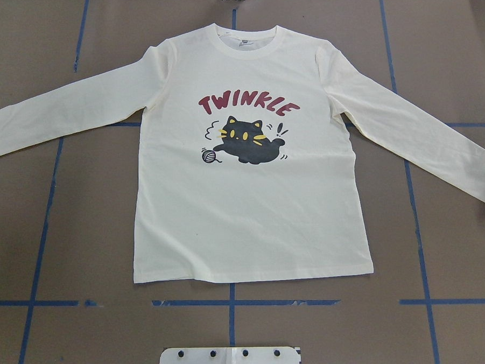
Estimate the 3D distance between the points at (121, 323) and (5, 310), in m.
0.231
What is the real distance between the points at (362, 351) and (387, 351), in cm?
4.9
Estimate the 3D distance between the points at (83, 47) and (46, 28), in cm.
11.9
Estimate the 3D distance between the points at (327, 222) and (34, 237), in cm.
62.4
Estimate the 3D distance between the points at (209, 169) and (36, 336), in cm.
47.5
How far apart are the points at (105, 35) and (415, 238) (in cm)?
89.6
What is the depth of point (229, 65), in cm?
95.4
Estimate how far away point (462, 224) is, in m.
0.820
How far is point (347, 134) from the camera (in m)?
0.889
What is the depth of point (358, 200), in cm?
82.8
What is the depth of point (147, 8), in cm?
102.5
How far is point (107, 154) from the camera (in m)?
0.867
